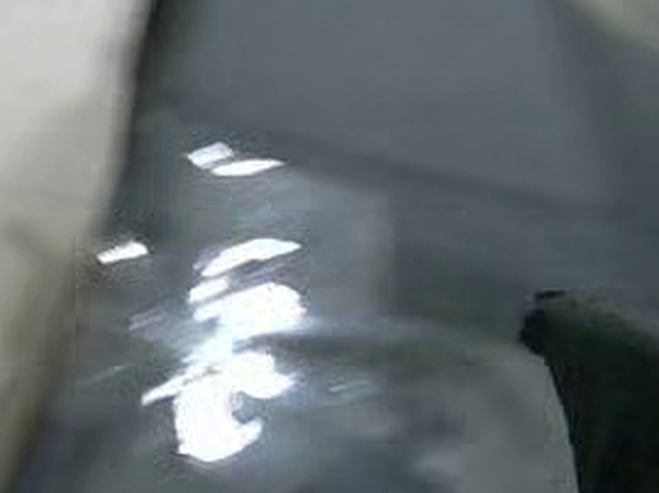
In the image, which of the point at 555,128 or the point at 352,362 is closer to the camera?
the point at 352,362

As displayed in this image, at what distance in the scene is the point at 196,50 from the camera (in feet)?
1.003

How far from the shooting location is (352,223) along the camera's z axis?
0.263 meters

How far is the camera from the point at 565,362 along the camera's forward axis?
101 mm

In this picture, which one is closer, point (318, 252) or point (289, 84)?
point (318, 252)

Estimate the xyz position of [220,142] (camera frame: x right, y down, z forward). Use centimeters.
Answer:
(-3.1, -2.9, 27.4)

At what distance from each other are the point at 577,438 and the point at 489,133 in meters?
0.217

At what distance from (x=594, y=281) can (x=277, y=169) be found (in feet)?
0.290

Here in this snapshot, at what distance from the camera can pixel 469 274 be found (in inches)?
10.21

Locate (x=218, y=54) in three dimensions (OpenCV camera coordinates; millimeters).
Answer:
(-36, -61, 306)

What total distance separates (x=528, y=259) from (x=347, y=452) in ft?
0.290

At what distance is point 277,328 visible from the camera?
228mm

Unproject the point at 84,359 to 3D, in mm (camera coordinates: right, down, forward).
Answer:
(-53, 24, 206)

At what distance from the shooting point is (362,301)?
0.242 m

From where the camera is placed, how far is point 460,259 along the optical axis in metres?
0.263

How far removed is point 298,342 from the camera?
8.92 inches

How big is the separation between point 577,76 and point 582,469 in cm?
26.4

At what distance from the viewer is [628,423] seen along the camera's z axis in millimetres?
92

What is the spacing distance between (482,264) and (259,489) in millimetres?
97

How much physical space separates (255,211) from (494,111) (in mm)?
101

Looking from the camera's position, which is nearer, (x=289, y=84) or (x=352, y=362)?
(x=352, y=362)
